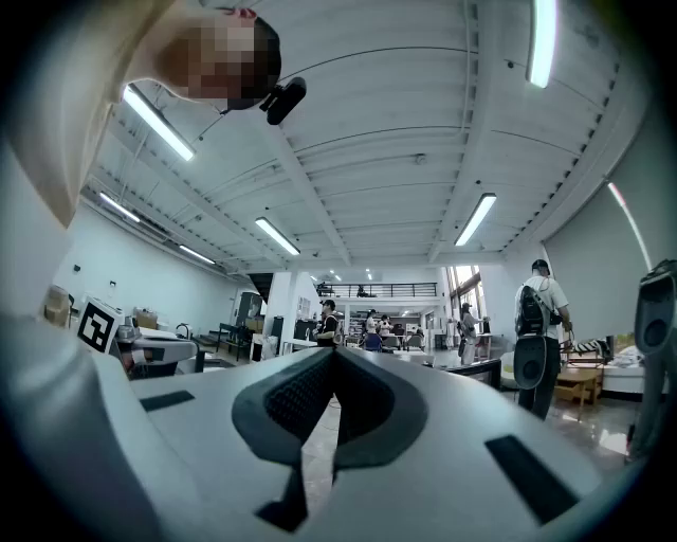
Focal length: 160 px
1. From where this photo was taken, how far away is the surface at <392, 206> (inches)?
86 in, roughly.
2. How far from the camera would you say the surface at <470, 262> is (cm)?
298 cm.
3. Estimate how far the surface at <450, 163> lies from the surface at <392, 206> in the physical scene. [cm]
Roughly 97 cm in a straight line.
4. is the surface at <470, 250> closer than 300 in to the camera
yes
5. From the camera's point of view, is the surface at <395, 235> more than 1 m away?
yes
